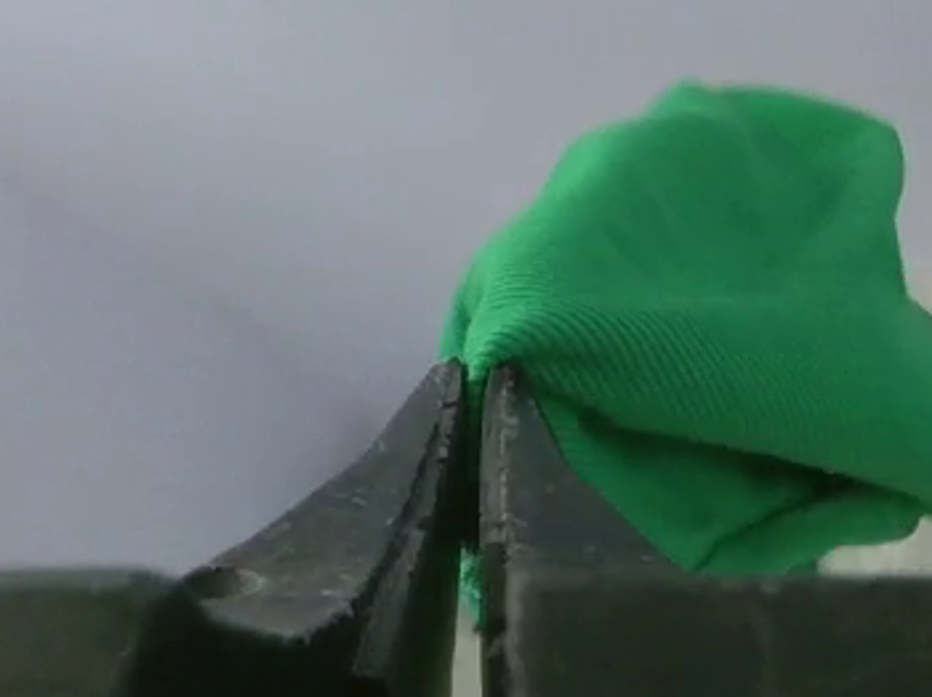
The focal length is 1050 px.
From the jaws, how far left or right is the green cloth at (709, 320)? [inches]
Right: 1.3in.
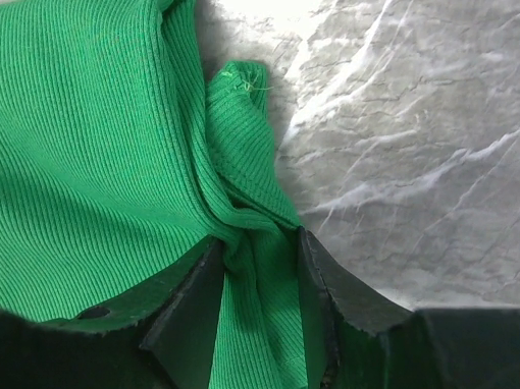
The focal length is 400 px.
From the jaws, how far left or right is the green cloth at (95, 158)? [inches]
Left: 2.1in.
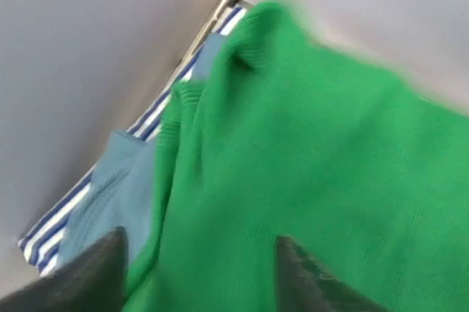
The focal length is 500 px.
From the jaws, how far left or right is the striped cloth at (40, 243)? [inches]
Left: 3.8in.
